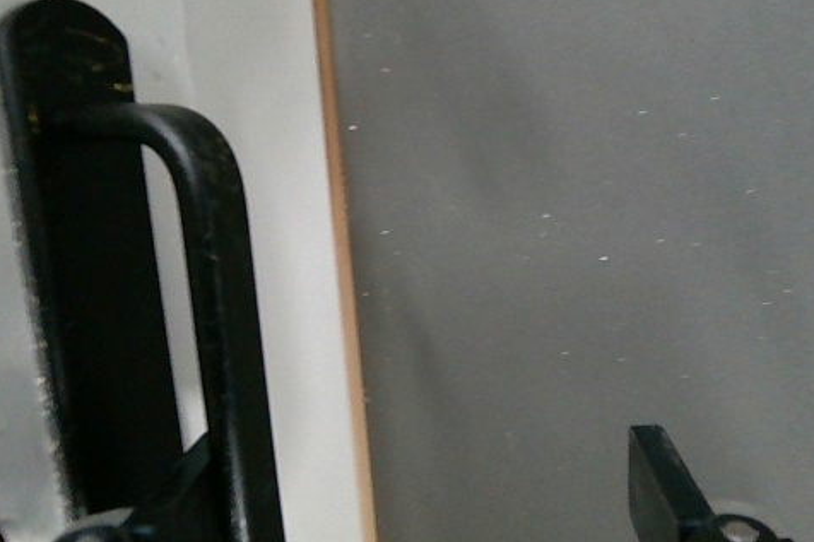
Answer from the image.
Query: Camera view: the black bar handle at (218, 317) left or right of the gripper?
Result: Left.
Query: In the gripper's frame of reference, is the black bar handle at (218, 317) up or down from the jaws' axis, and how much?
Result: 4.9 centimeters up.
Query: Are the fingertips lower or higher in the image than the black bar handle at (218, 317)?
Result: Lower.
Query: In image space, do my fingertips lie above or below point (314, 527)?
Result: Above.
